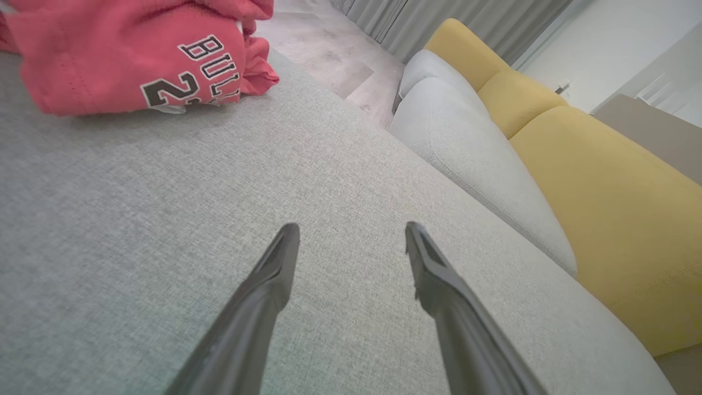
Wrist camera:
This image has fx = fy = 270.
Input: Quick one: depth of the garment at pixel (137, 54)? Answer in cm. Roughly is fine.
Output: 14
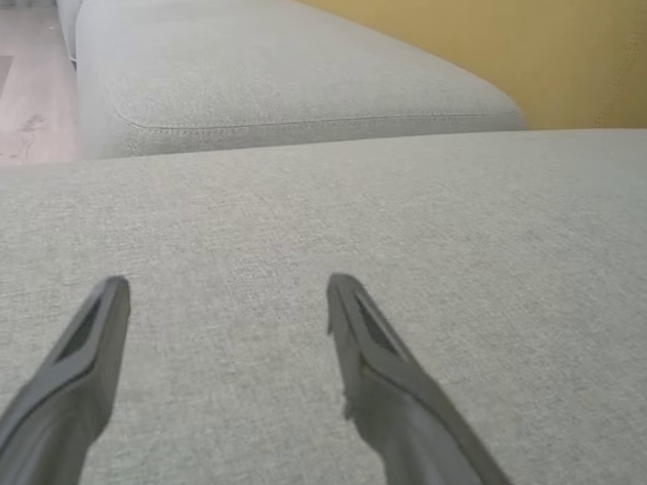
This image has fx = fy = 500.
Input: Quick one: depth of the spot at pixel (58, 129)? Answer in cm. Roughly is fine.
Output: 129
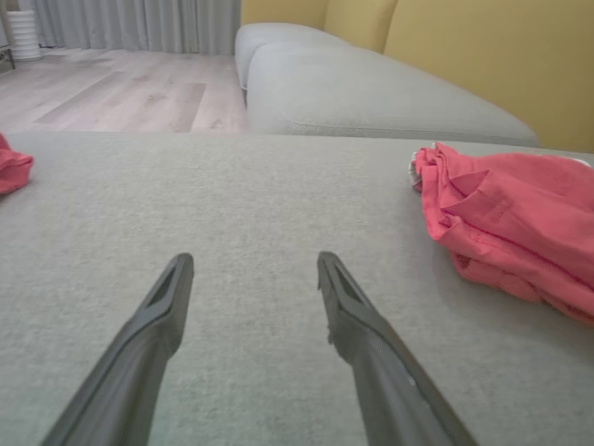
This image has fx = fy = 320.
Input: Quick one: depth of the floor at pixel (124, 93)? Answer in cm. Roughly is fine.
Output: 179
